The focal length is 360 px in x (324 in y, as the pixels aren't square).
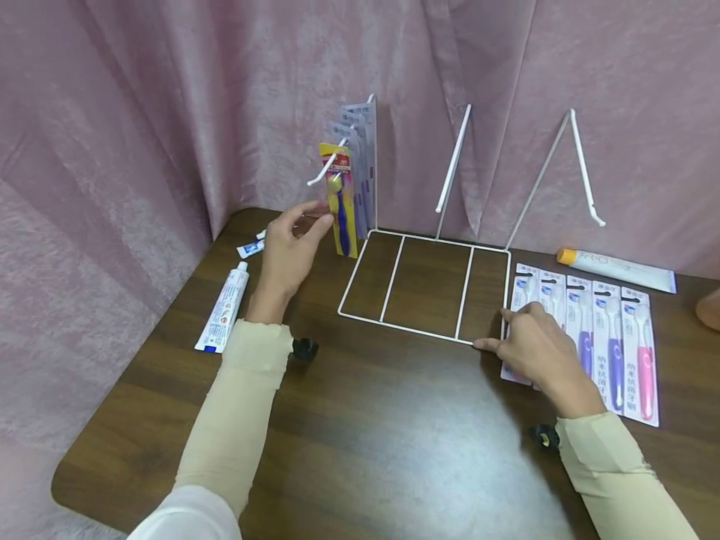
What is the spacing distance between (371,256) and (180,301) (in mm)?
354

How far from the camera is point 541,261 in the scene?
2.125ft

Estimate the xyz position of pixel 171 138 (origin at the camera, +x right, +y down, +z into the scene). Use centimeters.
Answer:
(-29.2, -22.5, 54.1)

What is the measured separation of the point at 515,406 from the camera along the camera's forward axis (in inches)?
19.78

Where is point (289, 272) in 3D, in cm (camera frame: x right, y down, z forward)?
(-8.5, 0.3, 43.0)

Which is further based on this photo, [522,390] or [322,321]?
[322,321]

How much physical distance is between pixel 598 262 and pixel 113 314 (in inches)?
29.92

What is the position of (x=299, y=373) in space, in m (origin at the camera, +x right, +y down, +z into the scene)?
(-0.091, 0.173, 0.541)

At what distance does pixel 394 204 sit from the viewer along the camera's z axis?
64.7 cm

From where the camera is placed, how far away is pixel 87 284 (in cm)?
44.7

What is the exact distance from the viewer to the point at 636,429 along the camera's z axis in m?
0.475

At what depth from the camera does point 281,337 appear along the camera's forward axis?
0.418 m

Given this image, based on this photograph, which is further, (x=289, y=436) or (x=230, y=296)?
(x=230, y=296)

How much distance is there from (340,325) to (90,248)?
0.368m

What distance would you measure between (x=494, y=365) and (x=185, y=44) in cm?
61.2

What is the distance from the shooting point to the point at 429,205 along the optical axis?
0.622 meters

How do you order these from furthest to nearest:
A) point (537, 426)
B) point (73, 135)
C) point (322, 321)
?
point (322, 321) > point (537, 426) > point (73, 135)

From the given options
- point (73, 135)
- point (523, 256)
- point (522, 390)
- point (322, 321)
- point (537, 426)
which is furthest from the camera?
point (523, 256)

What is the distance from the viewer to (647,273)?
0.606 meters

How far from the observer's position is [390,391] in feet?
1.712

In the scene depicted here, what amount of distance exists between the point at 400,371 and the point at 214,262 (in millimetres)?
410

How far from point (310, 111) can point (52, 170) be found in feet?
1.092

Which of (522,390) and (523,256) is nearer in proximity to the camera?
(522,390)
